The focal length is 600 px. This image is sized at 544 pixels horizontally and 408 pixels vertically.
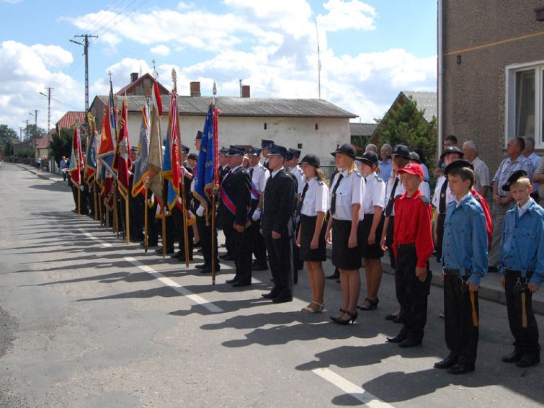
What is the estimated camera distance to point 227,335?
256 inches

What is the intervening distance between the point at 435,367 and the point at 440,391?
0.60 metres

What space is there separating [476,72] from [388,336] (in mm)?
6885

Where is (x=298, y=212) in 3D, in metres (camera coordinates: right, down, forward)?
(0.43, 0.13, 9.76)

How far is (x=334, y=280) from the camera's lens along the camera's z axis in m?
9.71

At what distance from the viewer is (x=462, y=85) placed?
11.8 metres

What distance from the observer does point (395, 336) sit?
20.8 ft

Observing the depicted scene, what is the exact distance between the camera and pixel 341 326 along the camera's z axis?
22.6 ft

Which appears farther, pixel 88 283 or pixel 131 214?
pixel 131 214

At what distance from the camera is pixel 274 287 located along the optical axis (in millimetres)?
8368

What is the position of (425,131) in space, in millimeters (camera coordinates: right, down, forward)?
(7088, -3344, 27599)

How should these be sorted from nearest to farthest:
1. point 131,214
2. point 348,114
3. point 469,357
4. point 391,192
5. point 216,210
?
1. point 469,357
2. point 391,192
3. point 216,210
4. point 131,214
5. point 348,114

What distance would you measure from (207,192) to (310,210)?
112 inches

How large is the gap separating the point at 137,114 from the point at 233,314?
35.8m

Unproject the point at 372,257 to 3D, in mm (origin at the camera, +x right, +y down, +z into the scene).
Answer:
(1247, 668, 7453)

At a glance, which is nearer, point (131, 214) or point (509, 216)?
point (509, 216)

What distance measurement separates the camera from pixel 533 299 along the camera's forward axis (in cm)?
758

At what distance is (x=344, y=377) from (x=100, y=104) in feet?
163

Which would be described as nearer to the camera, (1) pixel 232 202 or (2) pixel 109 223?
(1) pixel 232 202

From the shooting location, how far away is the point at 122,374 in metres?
5.33

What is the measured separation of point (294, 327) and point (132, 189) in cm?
770

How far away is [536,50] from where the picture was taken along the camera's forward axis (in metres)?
10.2

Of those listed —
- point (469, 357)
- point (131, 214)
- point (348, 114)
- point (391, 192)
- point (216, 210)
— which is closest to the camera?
point (469, 357)
